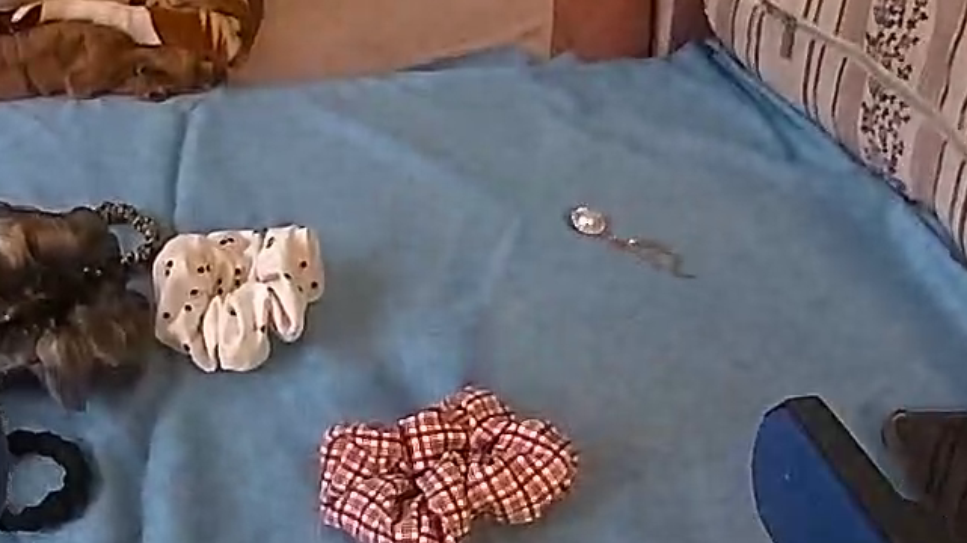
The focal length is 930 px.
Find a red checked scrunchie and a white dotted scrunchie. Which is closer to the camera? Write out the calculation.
Red checked scrunchie: pixel (409, 490), depth: about 32.7 cm
White dotted scrunchie: pixel (233, 293), depth: about 44.5 cm
Comparison: 32.7 < 44.5
Answer: red checked scrunchie
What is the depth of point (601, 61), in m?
0.762
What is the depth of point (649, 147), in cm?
62.6
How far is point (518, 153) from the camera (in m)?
0.613
